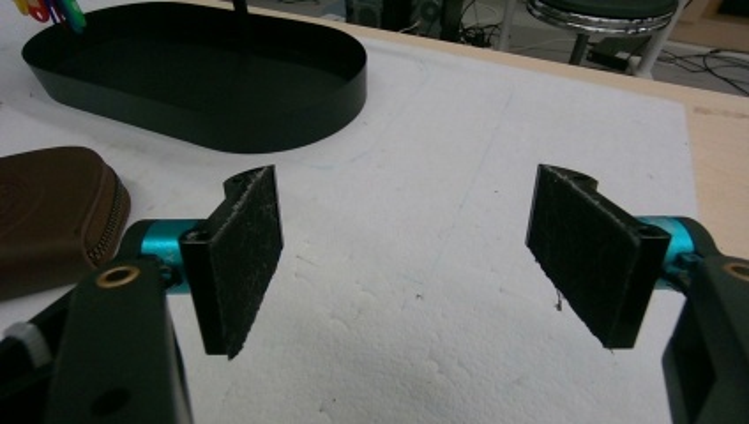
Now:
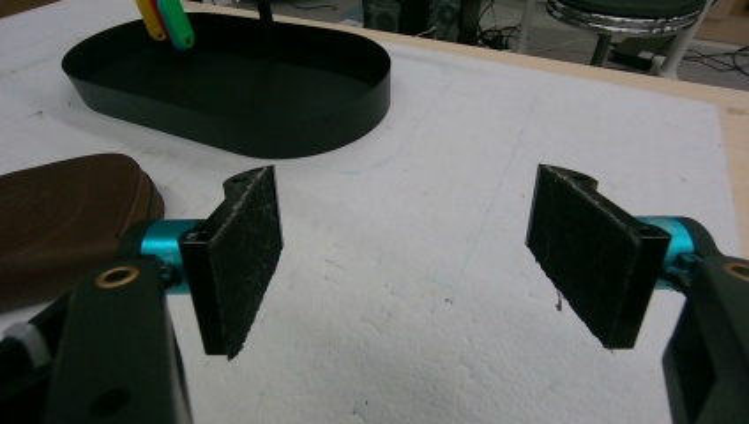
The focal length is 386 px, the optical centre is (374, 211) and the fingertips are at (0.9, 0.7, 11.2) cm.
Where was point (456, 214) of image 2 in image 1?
[429, 210]
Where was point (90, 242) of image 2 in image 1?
[48, 238]
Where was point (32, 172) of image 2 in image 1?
out of view
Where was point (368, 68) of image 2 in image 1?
[344, 62]
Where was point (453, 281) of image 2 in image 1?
[424, 277]
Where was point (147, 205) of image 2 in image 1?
[111, 201]
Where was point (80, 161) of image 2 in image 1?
[39, 154]
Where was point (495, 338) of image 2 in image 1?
[464, 333]
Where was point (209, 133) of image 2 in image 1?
[180, 127]
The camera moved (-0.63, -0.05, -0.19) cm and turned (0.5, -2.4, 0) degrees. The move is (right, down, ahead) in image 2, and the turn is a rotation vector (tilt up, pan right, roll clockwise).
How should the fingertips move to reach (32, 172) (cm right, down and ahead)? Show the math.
In image 1: out of view, so can't triangulate
Depth by eye: about 21.5 cm
Right of the camera: about -19.3 cm
Down from the camera: about -2.2 cm
Offset = (right, down, depth) - fingertips = (-19.3, -2.2, 21.5) - (0.9, 0.7, 11.2) = (-20.2, -2.9, 10.3) cm
If I closed now, would that point be between the fingertips? no
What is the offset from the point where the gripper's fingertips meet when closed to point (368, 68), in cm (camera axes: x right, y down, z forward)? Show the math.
In image 1: (344, 62)
Lens distortion: small
Without the rotation = (344, 62) rotated by (-0.5, 2.4, 0) degrees = (360, 66)
Shift in x = 360 - 368 = -8 px, too small to triangulate
Depth by eye: about 33.8 cm
Right of the camera = (x - centre x) * depth / focal length = (368 - 374) * 33.8 / 386 = -0.5 cm
Down from the camera = (y - centre y) * depth / focal length = (68 - 211) * 33.8 / 386 = -12.5 cm
Offset = (right, down, depth) - fingertips = (-0.5, -12.5, 33.8) - (0.9, 0.7, 11.2) = (-1.4, -13.2, 22.6) cm
If I closed now, would that point be between the fingertips? no
